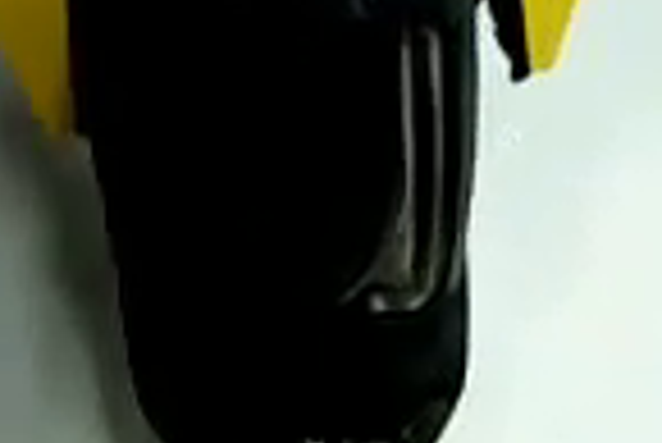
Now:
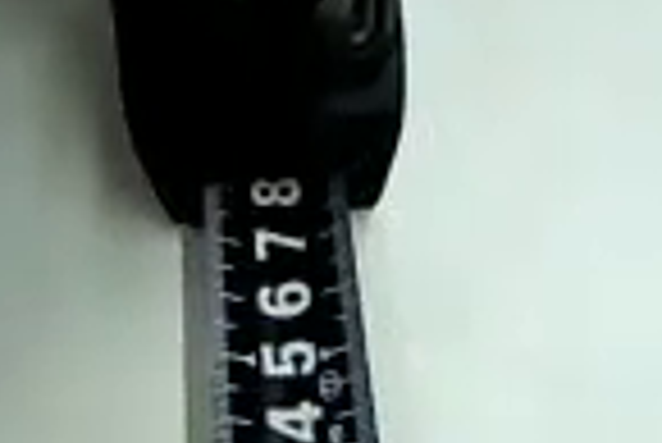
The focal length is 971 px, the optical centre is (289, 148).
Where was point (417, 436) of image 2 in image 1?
out of view
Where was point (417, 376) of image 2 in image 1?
out of view
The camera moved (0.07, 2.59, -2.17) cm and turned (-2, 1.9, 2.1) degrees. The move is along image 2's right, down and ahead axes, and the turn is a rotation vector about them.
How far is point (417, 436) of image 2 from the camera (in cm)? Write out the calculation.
Match in image 1: out of view, so can't triangulate
Estimated depth ≈ 14.0 cm
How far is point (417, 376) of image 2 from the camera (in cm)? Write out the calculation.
Match in image 1: out of view, so can't triangulate
Estimated depth ≈ 14.6 cm
